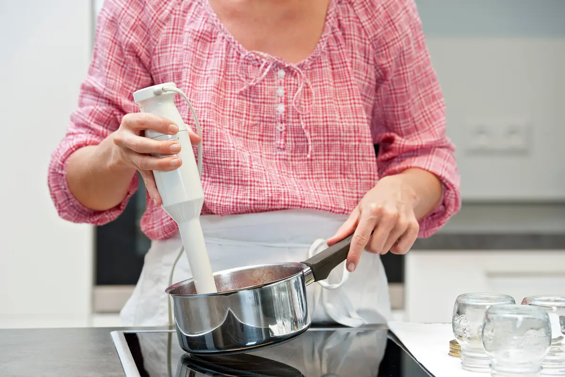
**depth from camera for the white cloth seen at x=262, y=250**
1618 millimetres

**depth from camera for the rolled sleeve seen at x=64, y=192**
1637 millimetres

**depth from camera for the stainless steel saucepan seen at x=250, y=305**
1217 millimetres

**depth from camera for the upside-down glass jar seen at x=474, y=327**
1211 millimetres

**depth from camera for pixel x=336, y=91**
1685 millimetres

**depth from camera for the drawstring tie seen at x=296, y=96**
1649 millimetres

